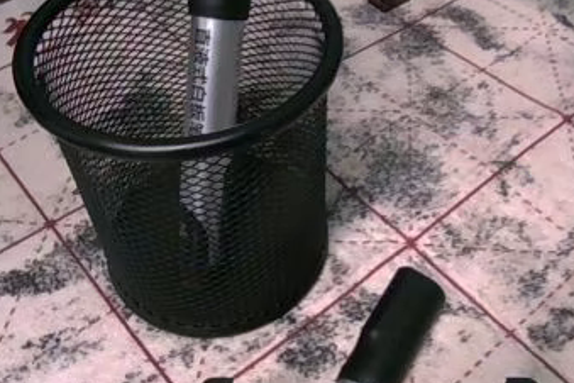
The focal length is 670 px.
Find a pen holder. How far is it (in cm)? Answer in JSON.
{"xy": [102, 51], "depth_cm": 21.7}
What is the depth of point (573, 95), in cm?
30.8
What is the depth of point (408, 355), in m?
0.21
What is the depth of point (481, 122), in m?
0.29
